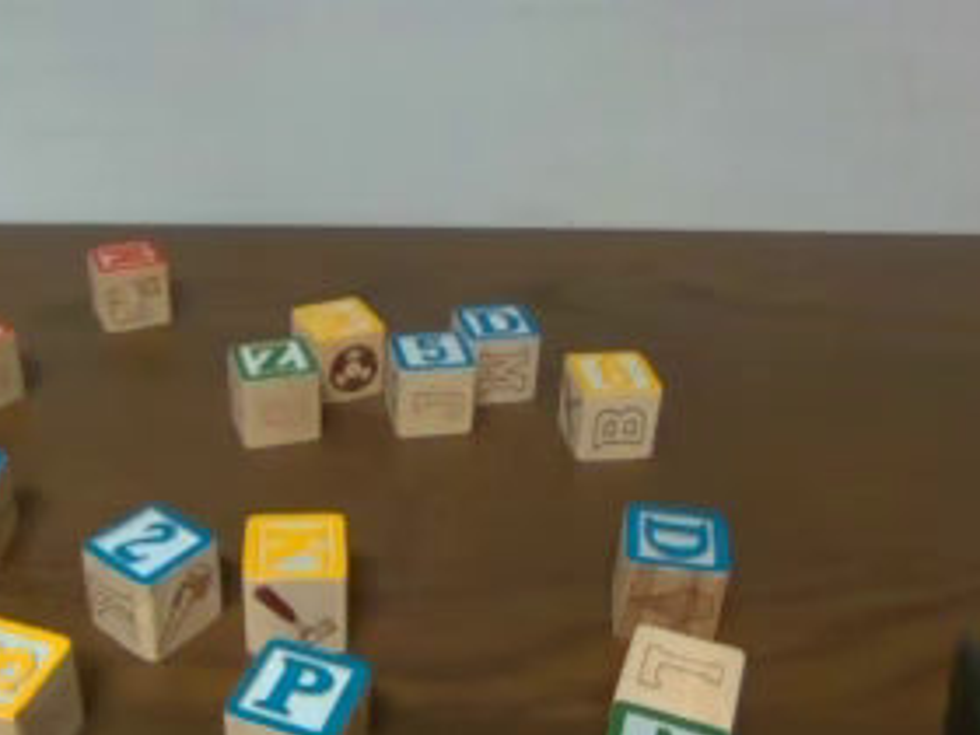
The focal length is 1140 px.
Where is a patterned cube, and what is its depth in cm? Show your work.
Position in the image: (148, 558)
Edge pixels: (116, 522), (192, 636)
Size in the image = sqrt((192 - 116)**2 + (636 - 522)**2) = 137 px
Real size ~ 4.1 cm
Depth = focal length * real size / size in the image = 1140 * 4.1 / 137 = 34.1 cm
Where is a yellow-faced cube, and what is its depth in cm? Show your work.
Position in the image: (607, 400)
Edge pixels: (610, 351), (610, 460)
Size in the image = 460 - 351 = 109 px
Real size ~ 4.2 cm
Depth = focal length * real size / size in the image = 1140 * 4.2 / 109 = 43.9 cm
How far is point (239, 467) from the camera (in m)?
0.429
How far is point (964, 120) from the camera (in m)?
0.611
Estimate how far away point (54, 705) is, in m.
0.298
